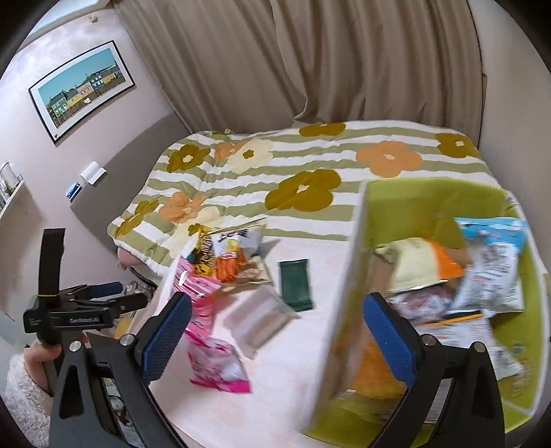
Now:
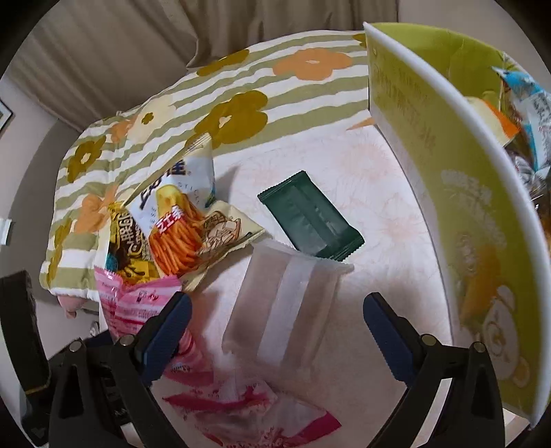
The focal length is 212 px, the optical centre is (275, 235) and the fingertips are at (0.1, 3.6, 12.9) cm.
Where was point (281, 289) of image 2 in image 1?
[258, 307]
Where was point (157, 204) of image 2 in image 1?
[227, 245]
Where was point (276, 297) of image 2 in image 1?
[254, 310]
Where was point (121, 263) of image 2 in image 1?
[195, 261]
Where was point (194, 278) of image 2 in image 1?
[228, 286]
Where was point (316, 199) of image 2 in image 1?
[303, 277]
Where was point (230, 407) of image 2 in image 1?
[208, 346]
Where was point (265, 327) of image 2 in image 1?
[242, 320]
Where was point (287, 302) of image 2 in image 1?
[257, 313]
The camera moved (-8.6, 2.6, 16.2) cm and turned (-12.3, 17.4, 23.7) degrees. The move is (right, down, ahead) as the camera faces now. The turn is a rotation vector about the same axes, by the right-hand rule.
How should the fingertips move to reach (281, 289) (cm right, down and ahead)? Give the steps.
In image 1: (258, 307)
Lens distortion: small
Without the rotation = (258, 307) rotated by (12.3, -17.4, -23.7) degrees = (216, 276)
Disparity in x = 216 − 281 = -65 px
Pixels from centre = 216 − 275 = -59 px
Depth = (focal length × move right − pixels from centre × move ahead) / disparity = (212 × (-8.6) − (-59) × 16.2) / (-65) = (-1823.2 − (-955.8)) / (-65) = -867.4 / (-65) = 13.3 cm
Right of the camera = (x − centre x) × depth / focal length = (281 − 275) × 13.3 / 212 = 0.4 cm
Down from the camera = (y − centre y) × depth / focal length = (289 − 235) × 13.3 / 212 = 3.4 cm
From the fingertips = (right, down, depth) − fingertips = (0.4, 3.4, 13.3) − (0.1, 3.6, 12.9) = (0.3, -0.2, 0.4) cm
Would the fingertips close on that exact spot? yes
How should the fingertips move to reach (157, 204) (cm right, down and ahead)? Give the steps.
In image 1: (227, 245)
Lens distortion: too large to triangulate
Depth by eye ≈ 16.4 cm
Right of the camera ≈ -10.4 cm
Down from the camera ≈ -2.7 cm
From the fingertips = (right, down, depth) − fingertips = (-10.4, -2.7, 16.4) − (0.1, 3.6, 12.9) = (-10.5, -6.3, 3.5) cm
Would the fingertips close on that exact spot? no
